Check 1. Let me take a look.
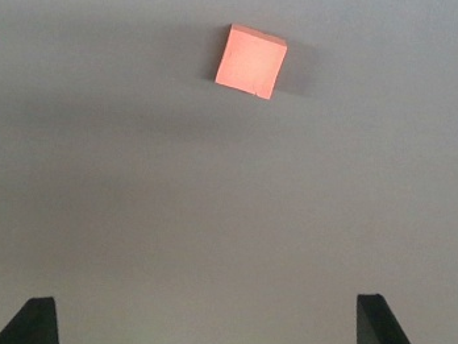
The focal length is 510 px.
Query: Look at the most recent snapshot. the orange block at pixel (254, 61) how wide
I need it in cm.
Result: around 6.1 cm
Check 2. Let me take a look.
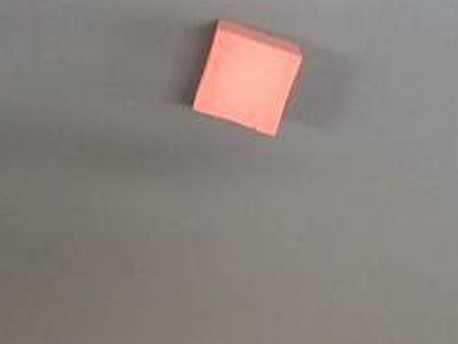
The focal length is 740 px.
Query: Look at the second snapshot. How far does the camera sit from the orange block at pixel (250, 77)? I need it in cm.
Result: around 51.6 cm
